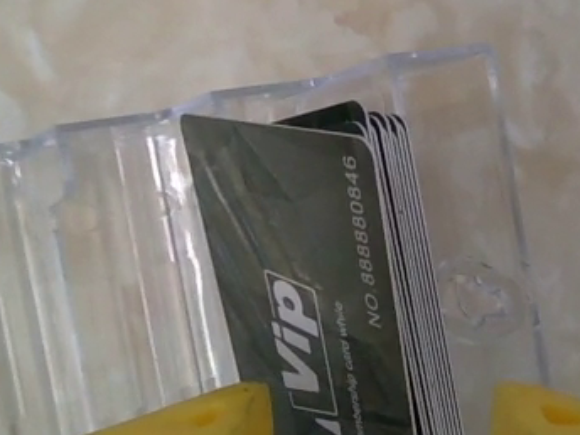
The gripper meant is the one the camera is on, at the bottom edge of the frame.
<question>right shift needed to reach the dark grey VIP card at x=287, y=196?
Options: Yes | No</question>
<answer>No</answer>
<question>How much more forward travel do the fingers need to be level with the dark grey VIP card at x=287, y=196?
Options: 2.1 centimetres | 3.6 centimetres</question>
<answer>3.6 centimetres</answer>
